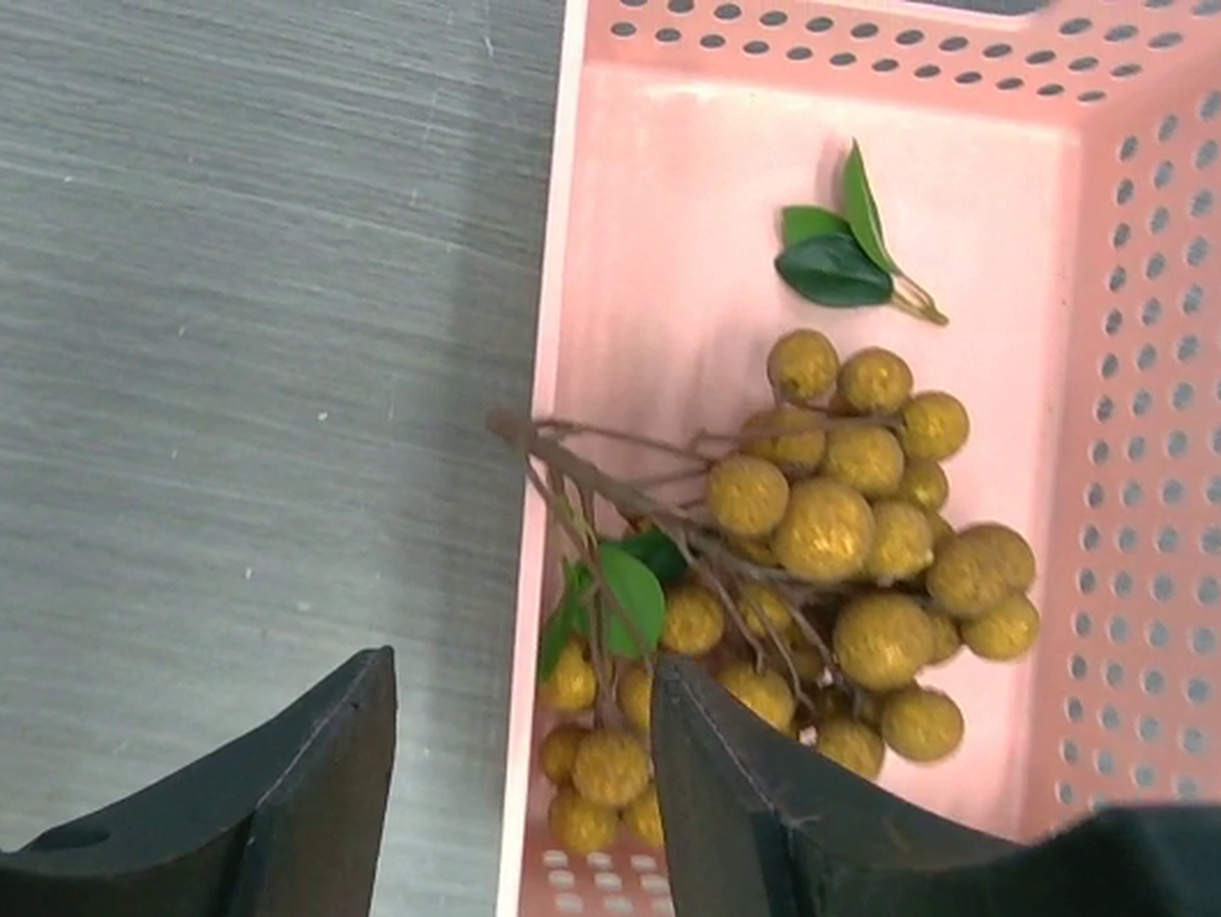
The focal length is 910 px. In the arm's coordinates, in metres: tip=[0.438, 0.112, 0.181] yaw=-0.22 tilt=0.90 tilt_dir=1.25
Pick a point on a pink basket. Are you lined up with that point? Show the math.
Pink basket: at (1077, 160)
Going straight down, the gripper lands at: (471, 627)
Gap right in the picture ≈ 0.218 m
Gap up in the picture ≈ 0.168 m
Picture right, in the arm's axes = (cos(yaw), sin(yaw)) = (cos(-0.22), sin(-0.22)) = (0.976, -0.218)
Picture up, in the arm's axes = (-sin(yaw), cos(yaw)) = (0.218, 0.976)
Move = gap right × picture right + gap up × picture up = 0.218 × (0.976, -0.218) + 0.168 × (0.218, 0.976) = (0.249, 0.116) m
New position = tip + move = (0.438, 0.112) + (0.249, 0.116) = (0.687, 0.228) m
Length of the move = √(0.249² + 0.116²) = 0.275 m
Lined up (within 0.02 m)? 0.275 ≥ 0.02, so no
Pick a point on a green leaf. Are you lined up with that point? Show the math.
Green leaf: at (830, 270)
Going straight down, the gripper lands at: (471, 627)
Gap right in the picture ≈ 0.123 m
Gap up in the picture ≈ 0.123 m
Picture right, in the arm's axes = (cos(yaw), sin(yaw)) = (cos(-0.22), sin(-0.22)) = (0.976, -0.218)
Picture up, in the arm's axes = (-sin(yaw), cos(yaw)) = (0.218, 0.976)
Move = gap right × picture right + gap up × picture up = 0.123 × (0.976, -0.218) + 0.123 × (0.218, 0.976) = (0.147, 0.093) m
New position = tip + move = (0.438, 0.112) + (0.147, 0.093) = (0.585, 0.205) m
Length of the move = √(0.147² + 0.093²) = 0.174 m
Lined up (within 0.02 m)? 0.174 ≥ 0.02, so no
